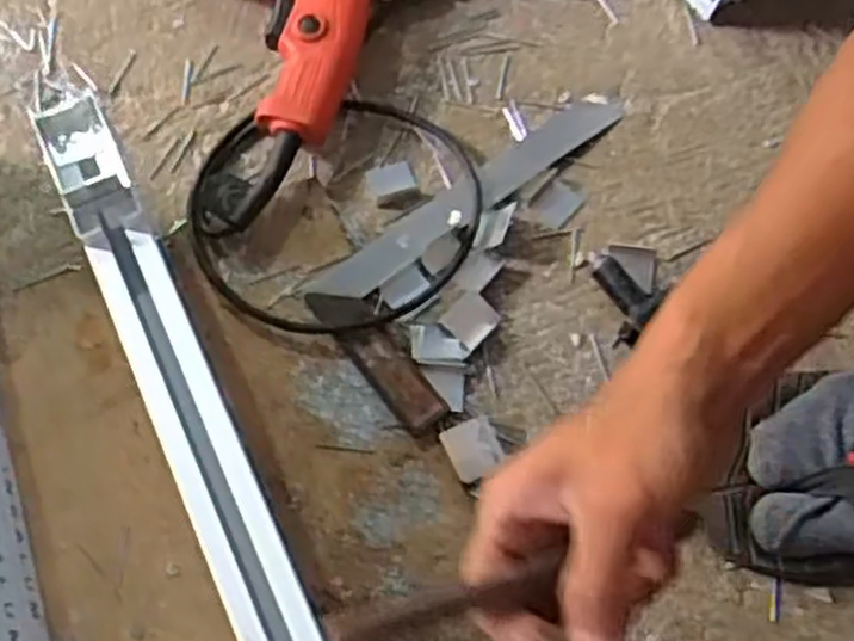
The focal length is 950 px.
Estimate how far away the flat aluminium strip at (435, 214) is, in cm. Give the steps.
Edge pixels: (312, 312), (621, 104)
True span ≈ 24.2 cm
Span in the image = √((621 - 312)² + (312 - 104)²) = 372 px
Distance = focal length · true span / span in the image = 950 · 24.2 / 372 = 61.8 cm
